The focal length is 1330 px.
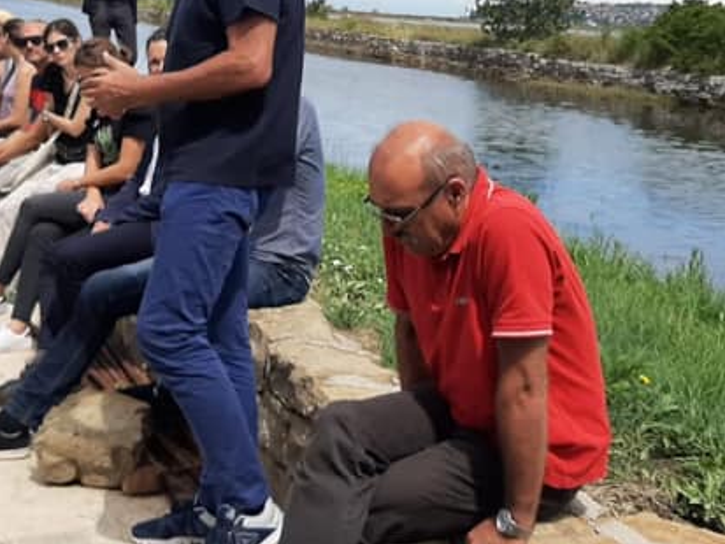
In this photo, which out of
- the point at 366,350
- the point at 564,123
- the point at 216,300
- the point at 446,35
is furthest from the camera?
the point at 446,35

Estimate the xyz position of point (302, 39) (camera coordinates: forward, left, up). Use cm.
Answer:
(375, 17, 66)

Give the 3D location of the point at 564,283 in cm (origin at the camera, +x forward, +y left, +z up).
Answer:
(281, -42, -2)

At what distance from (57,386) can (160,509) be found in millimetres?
561

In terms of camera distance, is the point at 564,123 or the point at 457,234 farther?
the point at 564,123

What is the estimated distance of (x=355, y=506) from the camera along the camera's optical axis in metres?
2.80

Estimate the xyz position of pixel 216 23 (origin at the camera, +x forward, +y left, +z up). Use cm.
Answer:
(353, 39, 67)

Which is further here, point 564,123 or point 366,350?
point 564,123

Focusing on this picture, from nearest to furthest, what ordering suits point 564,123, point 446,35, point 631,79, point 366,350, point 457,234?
point 457,234 → point 366,350 → point 564,123 → point 631,79 → point 446,35

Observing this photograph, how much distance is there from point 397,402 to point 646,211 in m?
13.8

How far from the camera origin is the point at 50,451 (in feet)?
14.0

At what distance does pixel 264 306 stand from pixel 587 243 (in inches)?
222

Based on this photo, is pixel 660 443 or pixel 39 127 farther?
pixel 39 127

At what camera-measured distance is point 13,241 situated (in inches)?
228

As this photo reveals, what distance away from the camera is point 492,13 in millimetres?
56587

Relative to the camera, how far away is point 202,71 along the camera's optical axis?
342cm

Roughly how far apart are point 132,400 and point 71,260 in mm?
526

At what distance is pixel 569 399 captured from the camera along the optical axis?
9.39ft

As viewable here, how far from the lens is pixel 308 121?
4.51 meters

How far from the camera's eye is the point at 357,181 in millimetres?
12053

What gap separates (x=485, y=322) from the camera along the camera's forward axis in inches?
110

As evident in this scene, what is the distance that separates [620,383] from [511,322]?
206 cm

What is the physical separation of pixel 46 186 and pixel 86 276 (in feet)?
6.49
